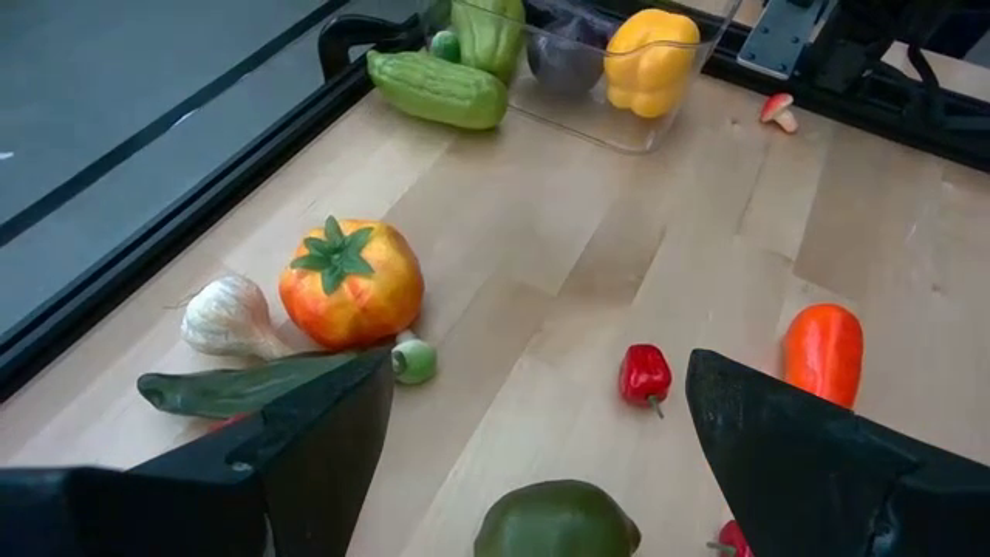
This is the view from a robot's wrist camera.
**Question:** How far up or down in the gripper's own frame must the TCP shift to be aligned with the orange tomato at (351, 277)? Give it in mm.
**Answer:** down: 34

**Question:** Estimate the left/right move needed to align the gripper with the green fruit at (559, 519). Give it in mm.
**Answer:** right: 16

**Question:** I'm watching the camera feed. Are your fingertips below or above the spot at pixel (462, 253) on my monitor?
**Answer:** Below.

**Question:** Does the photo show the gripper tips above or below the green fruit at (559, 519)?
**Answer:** Above.

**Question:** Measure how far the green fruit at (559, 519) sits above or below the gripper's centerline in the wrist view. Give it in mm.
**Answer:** down: 121

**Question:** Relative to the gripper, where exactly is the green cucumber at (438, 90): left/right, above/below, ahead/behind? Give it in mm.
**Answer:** left: 61, up: 65 and forward: 333

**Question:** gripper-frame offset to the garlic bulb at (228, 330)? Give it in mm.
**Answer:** left: 164, down: 65 and forward: 158

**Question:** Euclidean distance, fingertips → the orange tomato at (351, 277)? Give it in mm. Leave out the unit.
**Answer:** 186

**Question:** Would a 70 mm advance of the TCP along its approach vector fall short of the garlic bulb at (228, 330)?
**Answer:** Yes.

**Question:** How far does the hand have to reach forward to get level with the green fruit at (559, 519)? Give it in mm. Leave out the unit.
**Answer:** 78

